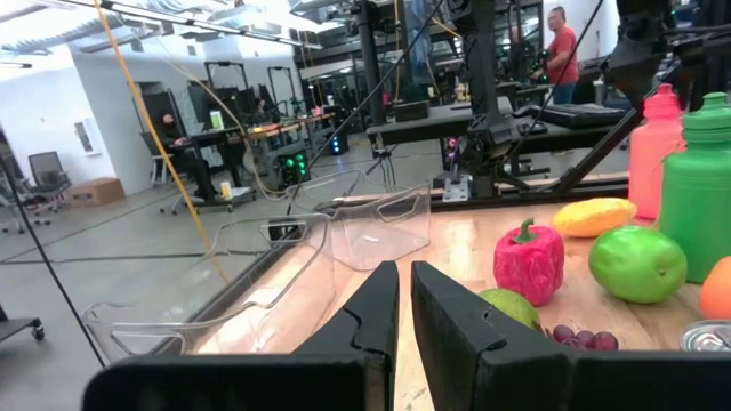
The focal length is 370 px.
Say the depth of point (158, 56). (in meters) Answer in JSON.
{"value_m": 5.22}
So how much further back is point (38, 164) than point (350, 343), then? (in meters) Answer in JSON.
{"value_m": 5.13}
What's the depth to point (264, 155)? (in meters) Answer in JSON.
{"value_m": 4.48}
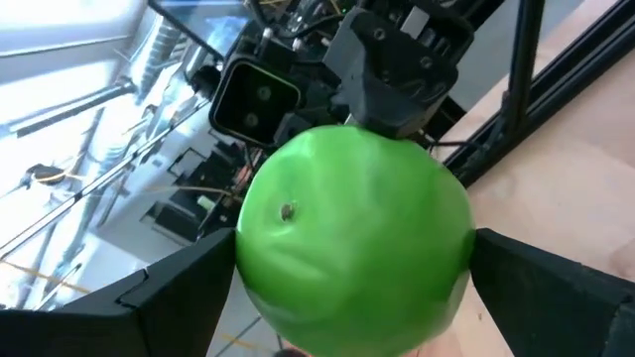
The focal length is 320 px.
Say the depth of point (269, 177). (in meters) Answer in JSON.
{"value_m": 0.10}
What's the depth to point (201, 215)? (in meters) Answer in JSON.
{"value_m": 4.49}
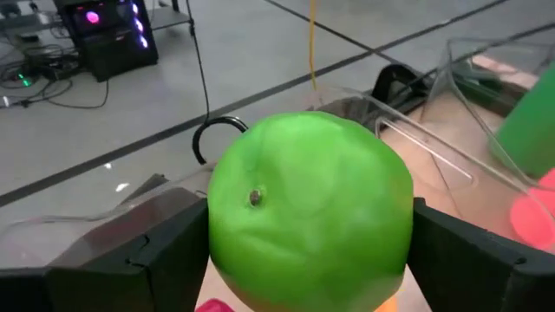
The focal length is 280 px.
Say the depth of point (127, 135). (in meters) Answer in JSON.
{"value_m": 1.51}
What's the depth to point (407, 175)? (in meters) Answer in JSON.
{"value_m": 0.09}
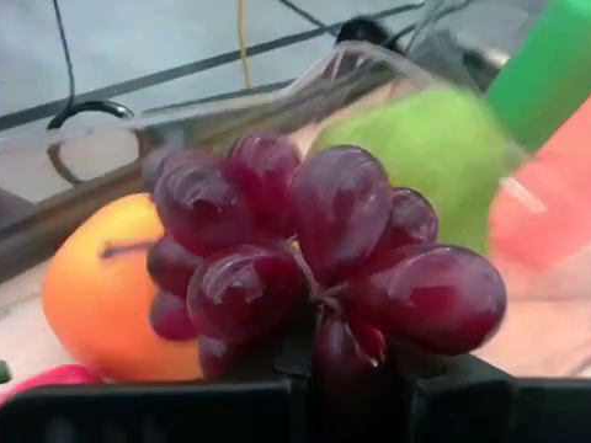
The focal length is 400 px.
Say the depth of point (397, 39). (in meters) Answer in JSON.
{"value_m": 0.39}
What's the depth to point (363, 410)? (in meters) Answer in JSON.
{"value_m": 0.07}
